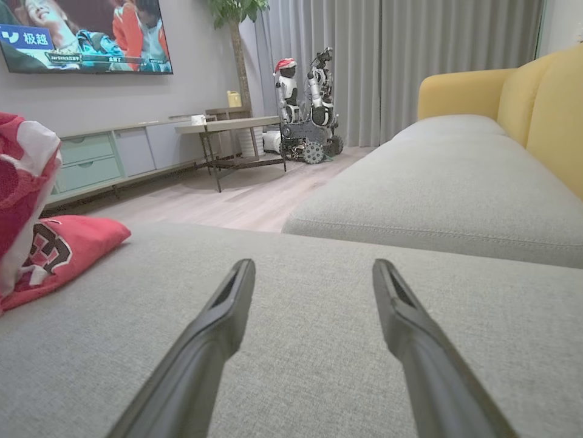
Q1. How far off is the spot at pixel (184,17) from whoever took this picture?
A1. Approx. 116.2 inches

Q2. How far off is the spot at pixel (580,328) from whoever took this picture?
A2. Approx. 7.1 inches

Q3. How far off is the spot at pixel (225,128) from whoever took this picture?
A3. Approx. 82.6 inches

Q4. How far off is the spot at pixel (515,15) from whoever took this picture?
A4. Approx. 104.3 inches

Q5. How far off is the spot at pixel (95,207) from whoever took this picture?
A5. Approx. 84.9 inches

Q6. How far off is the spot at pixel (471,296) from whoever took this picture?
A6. Approx. 9.0 inches

